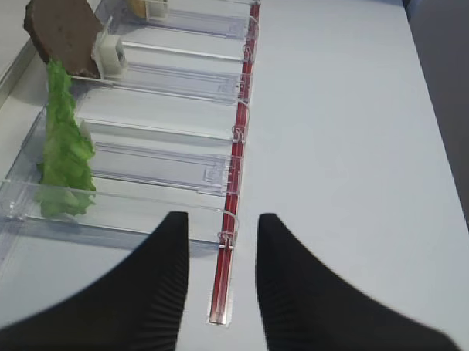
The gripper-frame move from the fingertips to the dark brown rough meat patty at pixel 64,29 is 145 millimeters left, 46 millimeters up and 258 millimeters forward.
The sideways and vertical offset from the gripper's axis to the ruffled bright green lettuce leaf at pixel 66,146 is 106 millimeters left and 20 millimeters down.
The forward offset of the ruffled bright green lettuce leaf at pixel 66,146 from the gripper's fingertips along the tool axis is 133 millimeters.
